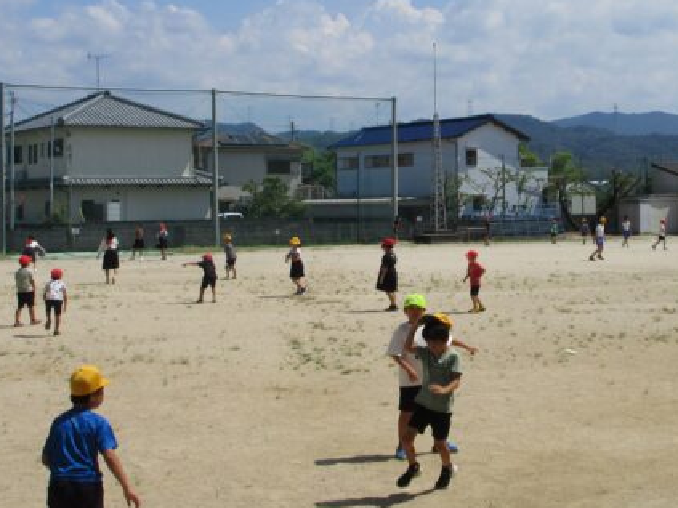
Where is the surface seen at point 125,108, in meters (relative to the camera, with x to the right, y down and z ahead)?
(-11.77, -8.12, 62.94)

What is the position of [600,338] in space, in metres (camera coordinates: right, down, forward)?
(4.21, 1.37, 17.94)

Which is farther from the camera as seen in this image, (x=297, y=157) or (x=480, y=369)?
(x=297, y=157)

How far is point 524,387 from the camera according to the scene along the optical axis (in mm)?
13840

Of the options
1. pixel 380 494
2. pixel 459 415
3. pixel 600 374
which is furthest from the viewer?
pixel 600 374

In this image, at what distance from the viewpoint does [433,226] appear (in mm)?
61584

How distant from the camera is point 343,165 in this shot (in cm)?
7638

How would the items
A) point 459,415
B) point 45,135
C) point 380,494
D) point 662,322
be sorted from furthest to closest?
point 45,135
point 662,322
point 459,415
point 380,494

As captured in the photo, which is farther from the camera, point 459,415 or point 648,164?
point 648,164

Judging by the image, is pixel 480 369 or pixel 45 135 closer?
pixel 480 369

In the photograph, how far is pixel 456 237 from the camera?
57.2 meters

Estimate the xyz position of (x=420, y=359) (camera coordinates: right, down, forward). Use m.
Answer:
(0.68, 0.88, 9.37)

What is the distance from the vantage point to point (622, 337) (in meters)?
18.1

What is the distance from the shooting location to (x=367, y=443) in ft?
36.2

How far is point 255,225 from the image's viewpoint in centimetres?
5270

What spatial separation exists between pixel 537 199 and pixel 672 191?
26.9 ft

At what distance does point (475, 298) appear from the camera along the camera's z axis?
882 inches

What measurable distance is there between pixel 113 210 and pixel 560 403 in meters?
50.1

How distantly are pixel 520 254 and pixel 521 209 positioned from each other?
70.8 ft

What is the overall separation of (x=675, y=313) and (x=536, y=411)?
402 inches

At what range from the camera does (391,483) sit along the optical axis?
31.3ft

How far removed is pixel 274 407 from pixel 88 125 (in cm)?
4999

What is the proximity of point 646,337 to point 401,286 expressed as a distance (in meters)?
11.9
